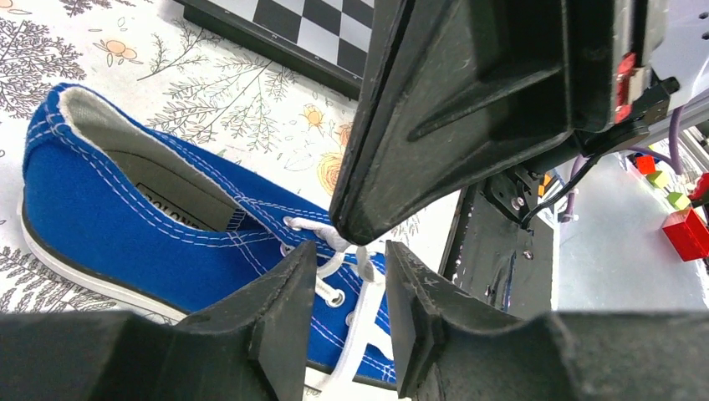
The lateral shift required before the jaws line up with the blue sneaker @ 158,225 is 7.3 centimeters left.
